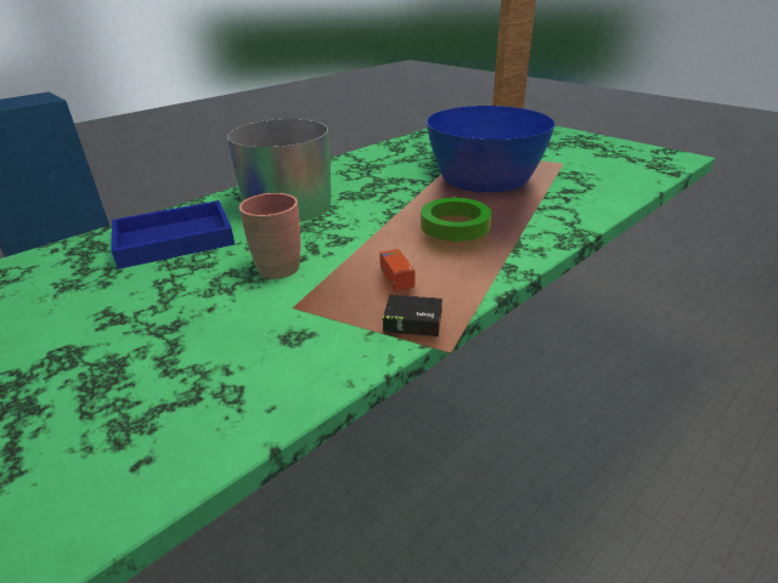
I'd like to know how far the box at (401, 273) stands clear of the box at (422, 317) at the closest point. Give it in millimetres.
38 mm.
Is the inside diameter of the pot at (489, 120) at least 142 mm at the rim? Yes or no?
Yes.
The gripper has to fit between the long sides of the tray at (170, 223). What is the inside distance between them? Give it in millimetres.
100 mm.
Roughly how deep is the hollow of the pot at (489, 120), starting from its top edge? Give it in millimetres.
94 mm.
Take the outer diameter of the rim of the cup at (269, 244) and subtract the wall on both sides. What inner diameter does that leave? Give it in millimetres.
67 mm.
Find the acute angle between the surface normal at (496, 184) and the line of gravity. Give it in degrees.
66°.
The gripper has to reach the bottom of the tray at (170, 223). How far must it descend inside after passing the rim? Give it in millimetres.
22 mm.
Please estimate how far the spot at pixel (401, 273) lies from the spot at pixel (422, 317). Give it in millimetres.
90 mm.
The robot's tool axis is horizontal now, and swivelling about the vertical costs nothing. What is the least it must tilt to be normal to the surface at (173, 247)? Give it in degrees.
0°.
